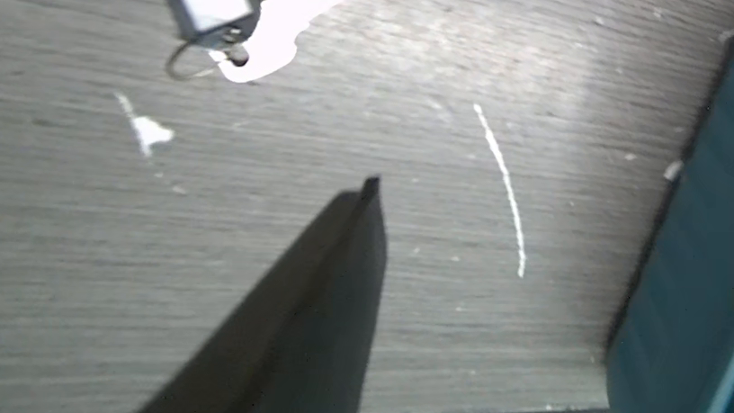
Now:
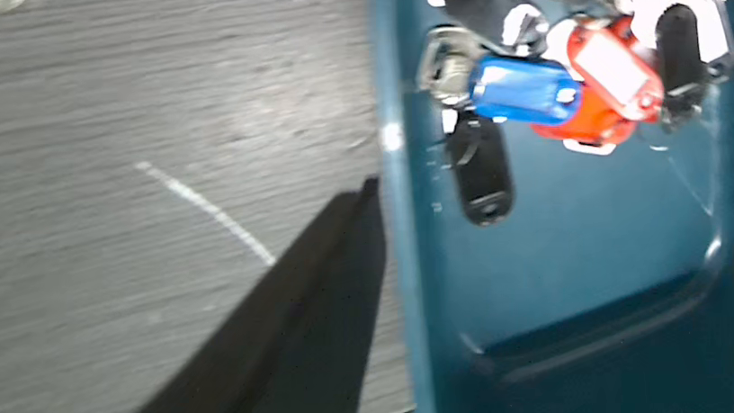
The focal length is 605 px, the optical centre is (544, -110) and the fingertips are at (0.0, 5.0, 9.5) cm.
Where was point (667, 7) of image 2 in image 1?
out of view
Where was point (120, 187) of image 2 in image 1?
[450, 121]
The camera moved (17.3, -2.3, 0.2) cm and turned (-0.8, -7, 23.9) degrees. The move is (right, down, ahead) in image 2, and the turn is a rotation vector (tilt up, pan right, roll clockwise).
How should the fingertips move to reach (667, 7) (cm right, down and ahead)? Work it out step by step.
Same point in image 1: out of view, so can't triangulate
Depth by eye ~ 25.8 cm
Right of the camera ~ 5.3 cm
Down from the camera ~ 4.7 cm
Offset = (right, down, depth) - fingertips = (5.3, 4.7, 25.8) - (0.0, 5.0, 9.5) = (5.3, -0.3, 16.3) cm
Between the fingers? no
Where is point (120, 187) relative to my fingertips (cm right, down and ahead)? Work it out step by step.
Same point in image 1: (450, 121)
Lens distortion: small
With the camera's turn undone = (450, 121) rotated by (0.8, 7, -23.9) degrees = (622, 114)
Disparity in x = 622 - 120 = 502 px
Pixels from centre = 622 - 544 = 78 px
Depth = (focal length * move right - pixels from centre * move ahead) / disparity = (605 * 17.3 - 78 * 0.2) / 502 = (10466.5 - 15.6) / 502 = 10450.9 / 502 = 20.8 cm
Right of the camera ~ -14.6 cm
Down from the camera ~ 9.7 cm
Offset = (right, down, depth) - fingertips = (-14.6, 9.7, 20.8) - (0.0, 5.0, 9.5) = (-14.6, 4.7, 11.3) cm
Between the fingers? no
